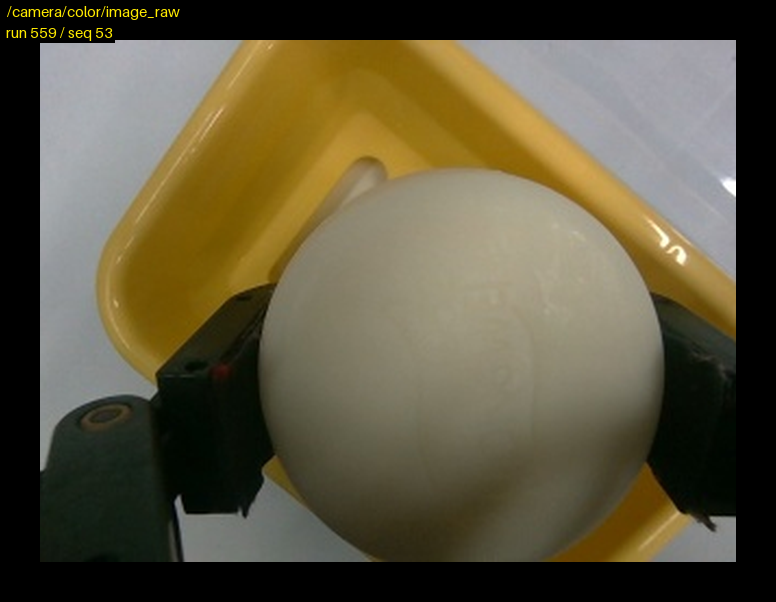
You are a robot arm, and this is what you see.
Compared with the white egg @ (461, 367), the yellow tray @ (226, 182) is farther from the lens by 4 cm.
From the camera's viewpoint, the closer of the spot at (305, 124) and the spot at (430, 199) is the spot at (430, 199).
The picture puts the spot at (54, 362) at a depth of 15 cm.
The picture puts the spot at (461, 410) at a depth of 7 cm.
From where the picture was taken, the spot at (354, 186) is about 12 cm away.
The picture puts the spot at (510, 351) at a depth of 7 cm.
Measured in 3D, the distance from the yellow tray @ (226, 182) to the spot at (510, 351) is 8 cm.
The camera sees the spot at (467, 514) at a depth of 7 cm.
